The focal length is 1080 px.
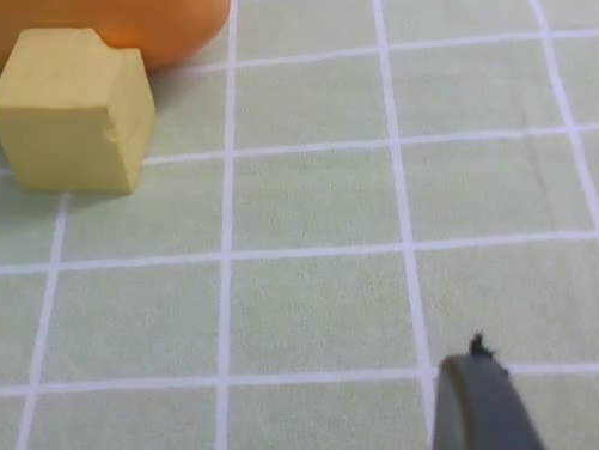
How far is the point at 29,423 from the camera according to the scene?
0.257 metres

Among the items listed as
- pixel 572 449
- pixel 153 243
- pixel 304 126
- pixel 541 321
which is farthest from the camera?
pixel 304 126

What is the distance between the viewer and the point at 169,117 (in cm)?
32.7

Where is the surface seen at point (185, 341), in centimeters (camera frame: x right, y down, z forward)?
(-2.8, 2.9, 27.0)

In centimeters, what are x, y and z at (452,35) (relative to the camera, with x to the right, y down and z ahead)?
(4.7, -5.8, 34.0)

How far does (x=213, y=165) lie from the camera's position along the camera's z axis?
1.020ft

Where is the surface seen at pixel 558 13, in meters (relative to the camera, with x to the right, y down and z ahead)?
(0.079, -0.065, 0.342)

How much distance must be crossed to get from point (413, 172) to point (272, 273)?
50 millimetres

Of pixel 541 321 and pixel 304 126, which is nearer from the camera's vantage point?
pixel 541 321

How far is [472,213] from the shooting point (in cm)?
29.0

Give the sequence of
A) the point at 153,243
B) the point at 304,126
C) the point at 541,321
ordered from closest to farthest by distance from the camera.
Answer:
the point at 541,321 → the point at 153,243 → the point at 304,126

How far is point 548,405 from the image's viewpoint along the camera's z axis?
0.251 meters

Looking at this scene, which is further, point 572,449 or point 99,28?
point 99,28

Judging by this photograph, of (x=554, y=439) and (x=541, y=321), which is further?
(x=541, y=321)

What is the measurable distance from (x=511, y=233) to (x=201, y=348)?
0.276 feet

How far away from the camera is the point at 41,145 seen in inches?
11.63

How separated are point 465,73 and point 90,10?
11.2cm

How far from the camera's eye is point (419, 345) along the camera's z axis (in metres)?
0.264

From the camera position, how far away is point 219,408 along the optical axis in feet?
0.840

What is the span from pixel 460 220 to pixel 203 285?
0.225ft

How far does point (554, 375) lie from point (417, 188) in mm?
65

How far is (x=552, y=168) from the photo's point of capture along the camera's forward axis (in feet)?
0.980

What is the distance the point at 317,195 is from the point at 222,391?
6.6 centimetres
